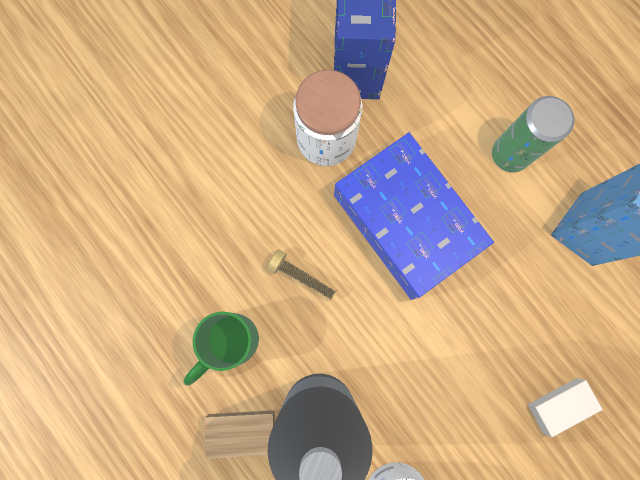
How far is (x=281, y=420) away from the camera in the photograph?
18.60 inches

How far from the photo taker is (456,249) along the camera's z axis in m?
0.670

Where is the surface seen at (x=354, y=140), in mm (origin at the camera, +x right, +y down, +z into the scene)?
(43, -123, 704)

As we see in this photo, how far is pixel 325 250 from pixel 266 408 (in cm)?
21.1

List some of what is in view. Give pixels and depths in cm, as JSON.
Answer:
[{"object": "block", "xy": [565, 407], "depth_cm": 68.0}]

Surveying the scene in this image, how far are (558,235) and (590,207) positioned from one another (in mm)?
70

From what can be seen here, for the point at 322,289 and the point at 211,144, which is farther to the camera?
the point at 211,144

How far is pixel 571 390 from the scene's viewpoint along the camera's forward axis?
26.89 inches

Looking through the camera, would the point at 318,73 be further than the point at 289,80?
No

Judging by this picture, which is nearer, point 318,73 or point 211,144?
point 318,73

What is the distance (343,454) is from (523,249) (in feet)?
1.382

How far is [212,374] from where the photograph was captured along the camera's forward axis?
711 mm

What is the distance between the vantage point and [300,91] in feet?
2.065

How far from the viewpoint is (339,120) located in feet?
2.049

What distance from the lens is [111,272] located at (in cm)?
72.9

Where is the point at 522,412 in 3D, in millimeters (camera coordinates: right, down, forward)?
(252, 214, 705)

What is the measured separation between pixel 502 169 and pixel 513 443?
347 mm

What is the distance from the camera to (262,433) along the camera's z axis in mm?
674
